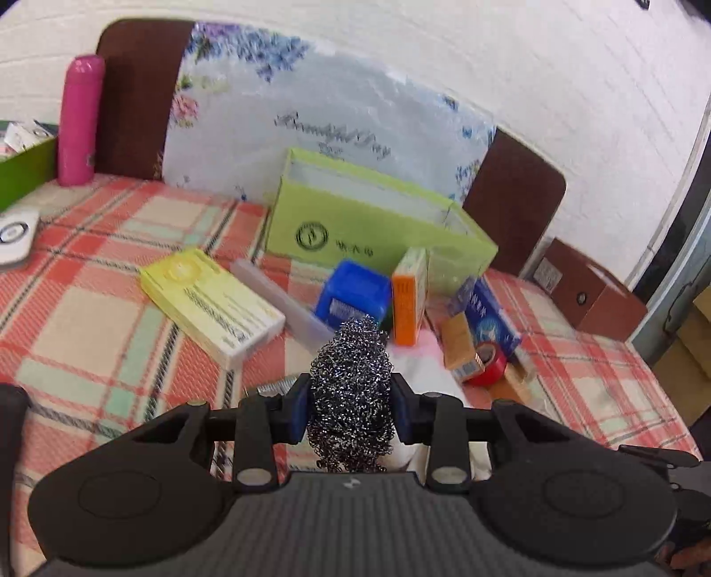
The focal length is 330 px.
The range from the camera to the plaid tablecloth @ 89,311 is 20.4 cm.
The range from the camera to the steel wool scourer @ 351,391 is 13.2 cm.
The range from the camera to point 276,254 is 36.2 cm.
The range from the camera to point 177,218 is 35.2 cm.
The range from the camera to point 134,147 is 38.1 cm.
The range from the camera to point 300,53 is 34.8 cm.
